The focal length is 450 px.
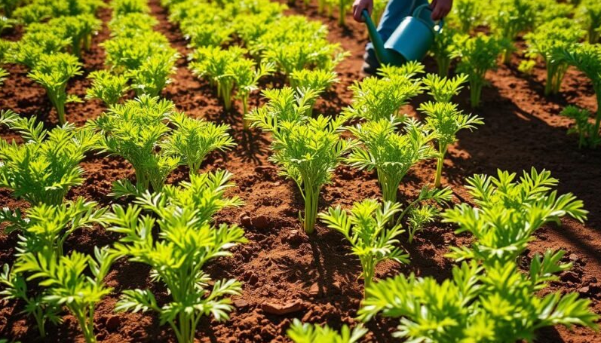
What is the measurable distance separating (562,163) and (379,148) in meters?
2.36

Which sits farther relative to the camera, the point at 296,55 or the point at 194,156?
the point at 296,55

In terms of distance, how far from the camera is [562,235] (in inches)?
135

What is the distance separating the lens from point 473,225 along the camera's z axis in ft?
7.30

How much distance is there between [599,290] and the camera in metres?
2.85

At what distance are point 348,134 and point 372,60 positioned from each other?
1.93m

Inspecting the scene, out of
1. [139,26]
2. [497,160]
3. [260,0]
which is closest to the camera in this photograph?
[497,160]

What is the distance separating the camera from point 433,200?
153 inches

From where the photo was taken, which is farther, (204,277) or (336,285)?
(336,285)

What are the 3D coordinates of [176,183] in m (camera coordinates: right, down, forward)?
(-1.14, 0.11, 4.22)

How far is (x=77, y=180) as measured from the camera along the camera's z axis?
10.1 ft

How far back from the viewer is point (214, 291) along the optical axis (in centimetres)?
233

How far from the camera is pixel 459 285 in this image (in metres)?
1.94

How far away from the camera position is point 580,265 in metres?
3.10

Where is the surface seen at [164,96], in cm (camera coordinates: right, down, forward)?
(-179, -99, 603)

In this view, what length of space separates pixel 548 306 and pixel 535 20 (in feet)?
22.8

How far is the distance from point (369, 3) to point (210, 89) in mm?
2418

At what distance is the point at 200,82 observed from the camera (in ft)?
21.7

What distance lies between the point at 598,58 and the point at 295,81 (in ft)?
10.5

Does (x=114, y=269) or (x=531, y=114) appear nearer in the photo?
(x=114, y=269)

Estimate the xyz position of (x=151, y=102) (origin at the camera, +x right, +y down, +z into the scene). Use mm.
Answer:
(-1304, -607, 4037)

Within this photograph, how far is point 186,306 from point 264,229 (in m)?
1.44

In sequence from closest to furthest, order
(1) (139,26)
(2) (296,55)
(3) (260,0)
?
(2) (296,55) < (1) (139,26) < (3) (260,0)
